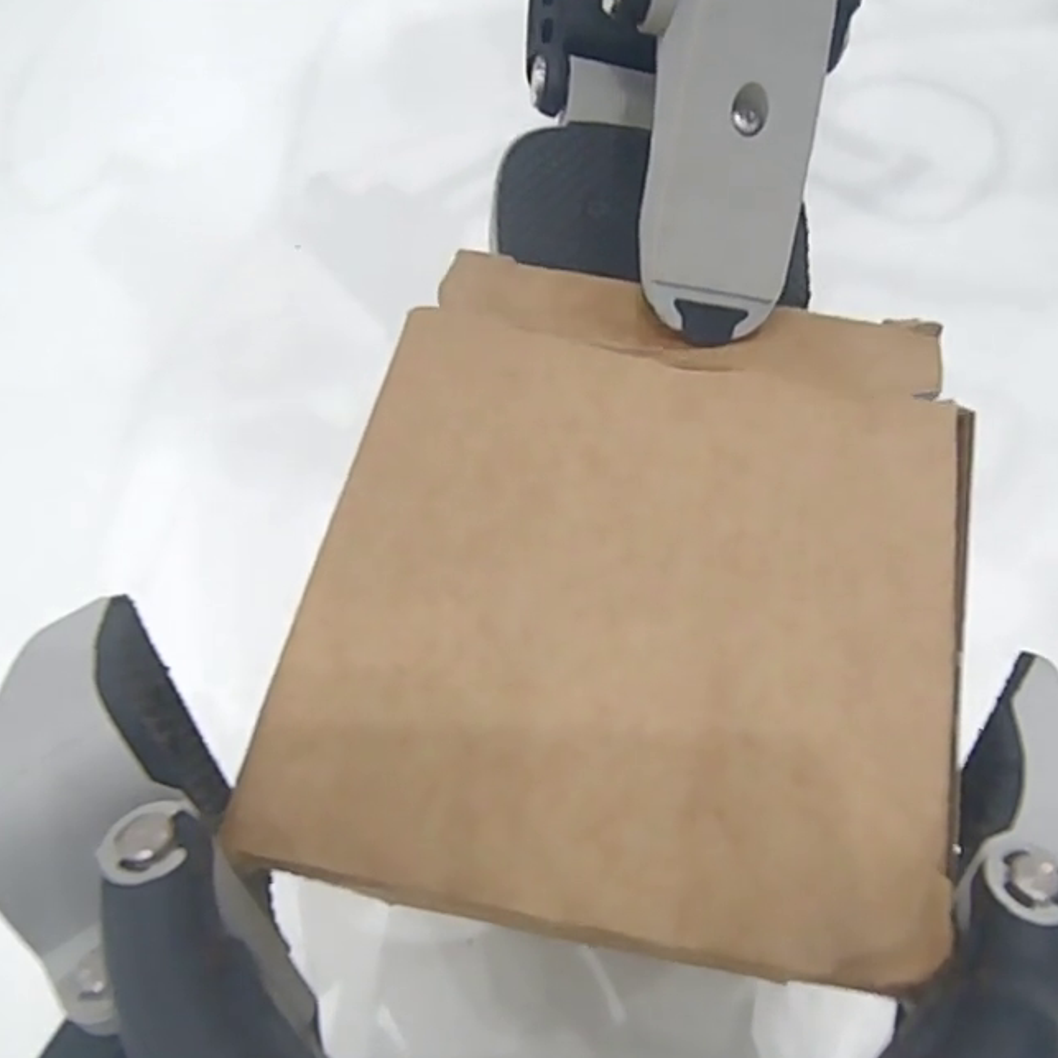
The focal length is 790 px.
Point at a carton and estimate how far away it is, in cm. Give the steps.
Pixel: (616, 658)
Opposite edges: (315, 566), (960, 670)
Span in the image = √((960 - 315)² + (670 - 566)²) = 653 px
True span ≈ 8.5 cm
Distance = focal length × true span / span in the image = 790 × 8.5 / 653 = 10.3 cm
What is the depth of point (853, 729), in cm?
9.5
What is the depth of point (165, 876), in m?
0.073
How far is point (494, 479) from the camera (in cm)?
10.9
